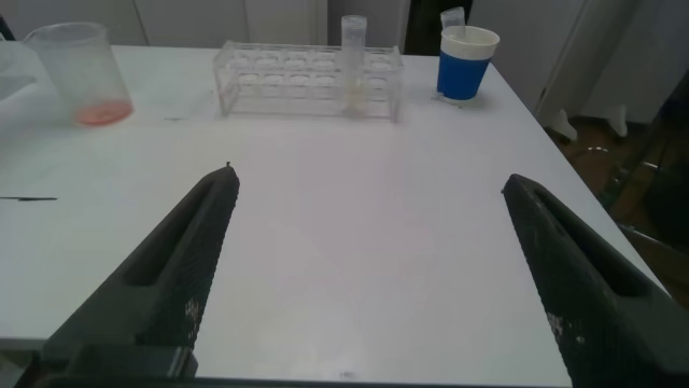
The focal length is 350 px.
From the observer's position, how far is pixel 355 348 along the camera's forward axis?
0.25 meters

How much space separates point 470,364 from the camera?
240 mm

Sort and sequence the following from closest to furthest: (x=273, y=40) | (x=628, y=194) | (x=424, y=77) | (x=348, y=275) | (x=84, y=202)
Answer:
(x=348, y=275)
(x=84, y=202)
(x=424, y=77)
(x=273, y=40)
(x=628, y=194)

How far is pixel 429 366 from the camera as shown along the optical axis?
0.24 m

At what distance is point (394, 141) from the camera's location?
17.17 inches

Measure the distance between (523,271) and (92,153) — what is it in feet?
1.56

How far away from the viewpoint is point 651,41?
156.4cm

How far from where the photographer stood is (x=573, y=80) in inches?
62.86

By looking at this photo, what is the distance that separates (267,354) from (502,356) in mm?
165

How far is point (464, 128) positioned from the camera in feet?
1.52

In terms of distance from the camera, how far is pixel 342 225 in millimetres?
331

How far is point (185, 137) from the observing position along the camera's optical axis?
1.421ft

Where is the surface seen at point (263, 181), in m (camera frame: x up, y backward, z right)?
(0.017, -0.374, -0.084)

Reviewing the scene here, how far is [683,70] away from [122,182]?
2.27m

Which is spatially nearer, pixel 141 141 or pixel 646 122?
pixel 141 141

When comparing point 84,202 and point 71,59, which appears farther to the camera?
point 71,59

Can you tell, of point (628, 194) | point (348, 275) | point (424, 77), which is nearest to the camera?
point (348, 275)

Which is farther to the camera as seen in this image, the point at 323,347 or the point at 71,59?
the point at 71,59

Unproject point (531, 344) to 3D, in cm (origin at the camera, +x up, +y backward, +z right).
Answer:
(-10.6, -25.2, 13.8)

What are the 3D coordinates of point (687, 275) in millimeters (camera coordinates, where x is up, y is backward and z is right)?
(-257, -1148, 1147)

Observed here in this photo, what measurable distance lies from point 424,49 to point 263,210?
2.77 metres

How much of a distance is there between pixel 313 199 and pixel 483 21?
1.43 meters

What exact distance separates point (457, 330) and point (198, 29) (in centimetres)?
143.2
